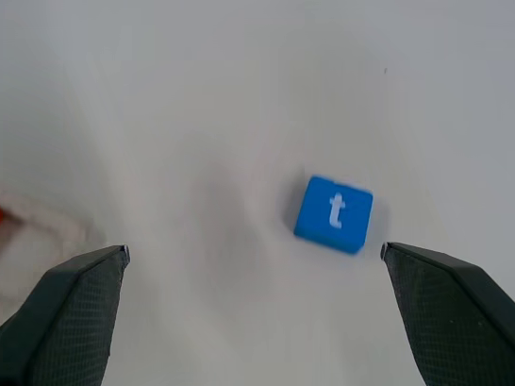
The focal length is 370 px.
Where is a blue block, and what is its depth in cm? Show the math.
Position in the image: (333, 219)
Edge pixels: (302, 204), (368, 225)
Size in pixels = √((368 − 302)² + (225 − 204)²) = 69 px
Real size ≈ 3.1 cm
Depth = focal length × real size ÷ size in pixels = 370 × 3.1 ÷ 69 = 16.6 cm
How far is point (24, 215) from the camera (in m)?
0.17
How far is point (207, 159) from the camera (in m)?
0.20
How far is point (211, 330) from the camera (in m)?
0.16
